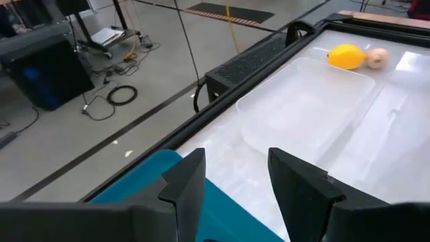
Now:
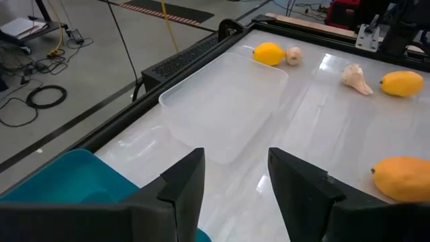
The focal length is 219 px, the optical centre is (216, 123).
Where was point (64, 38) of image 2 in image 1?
[136, 43]
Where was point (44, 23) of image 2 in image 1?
[122, 31]
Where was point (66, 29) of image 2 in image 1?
[139, 36]
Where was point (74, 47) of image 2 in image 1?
[144, 51]
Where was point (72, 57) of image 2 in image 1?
[142, 60]
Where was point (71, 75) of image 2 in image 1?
[141, 76]
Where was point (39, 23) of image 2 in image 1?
[119, 31]
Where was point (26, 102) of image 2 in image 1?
[107, 99]
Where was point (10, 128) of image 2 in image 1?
[95, 121]
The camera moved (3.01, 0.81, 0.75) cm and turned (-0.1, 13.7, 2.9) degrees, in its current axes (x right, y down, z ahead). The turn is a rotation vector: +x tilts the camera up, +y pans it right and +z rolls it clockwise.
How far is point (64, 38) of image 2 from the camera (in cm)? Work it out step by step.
Same point in image 1: (136, 43)
Lens distortion: small
With the camera's turn undone = (136, 43) rotated by (0.1, -13.7, -2.9) degrees = (65, 38)
Parallax in x = 65 − 64 = 1 px, too small to triangulate
Depth ≈ 257.2 cm
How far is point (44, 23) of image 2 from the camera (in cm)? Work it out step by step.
Same point in image 1: (122, 31)
Lens distortion: small
With the camera's turn undone = (122, 31) rotated by (0.1, -13.7, -2.9) degrees = (46, 24)
Parallax in x = 46 − 44 = 2 px, too small to triangulate
Depth ≈ 245.6 cm
